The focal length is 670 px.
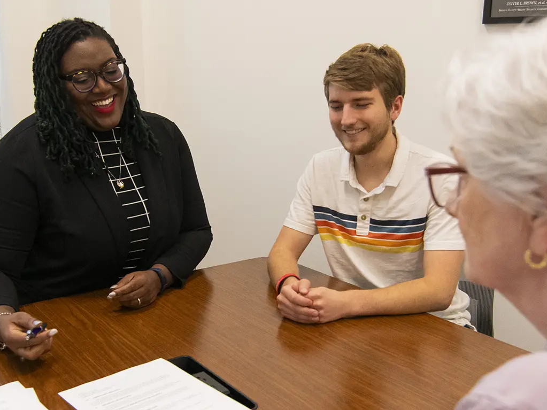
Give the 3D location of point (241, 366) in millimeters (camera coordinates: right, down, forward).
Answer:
(-66, 332, 1364)

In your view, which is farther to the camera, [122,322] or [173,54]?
[173,54]

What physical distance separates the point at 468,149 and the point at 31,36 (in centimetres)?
290

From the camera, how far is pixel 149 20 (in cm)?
338

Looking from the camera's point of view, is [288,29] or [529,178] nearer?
[529,178]

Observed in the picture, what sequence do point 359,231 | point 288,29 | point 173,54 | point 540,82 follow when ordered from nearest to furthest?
point 540,82 < point 359,231 < point 288,29 < point 173,54

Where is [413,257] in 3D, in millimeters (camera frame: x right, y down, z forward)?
(390, 146, 1853)

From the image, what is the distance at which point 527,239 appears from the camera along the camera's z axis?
0.80 meters

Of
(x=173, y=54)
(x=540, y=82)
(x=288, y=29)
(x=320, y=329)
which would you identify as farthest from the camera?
(x=173, y=54)

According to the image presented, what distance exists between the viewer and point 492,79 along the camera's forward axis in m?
0.76

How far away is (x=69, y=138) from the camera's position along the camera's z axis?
1.81 metres

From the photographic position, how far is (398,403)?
1.21 m

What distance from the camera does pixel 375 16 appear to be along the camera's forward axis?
255 cm

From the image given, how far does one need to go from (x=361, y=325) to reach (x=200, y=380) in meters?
0.43

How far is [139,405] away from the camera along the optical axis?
1.20 meters

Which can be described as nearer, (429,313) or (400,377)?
(400,377)

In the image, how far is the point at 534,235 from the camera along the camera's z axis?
0.79 metres

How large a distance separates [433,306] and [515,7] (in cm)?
111

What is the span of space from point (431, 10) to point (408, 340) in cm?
138

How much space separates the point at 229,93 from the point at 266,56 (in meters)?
0.31

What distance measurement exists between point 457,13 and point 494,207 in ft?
5.57

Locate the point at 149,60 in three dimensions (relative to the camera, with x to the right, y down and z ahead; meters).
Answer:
(-0.64, -0.75, 3.45)

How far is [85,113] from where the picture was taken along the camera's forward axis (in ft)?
6.19
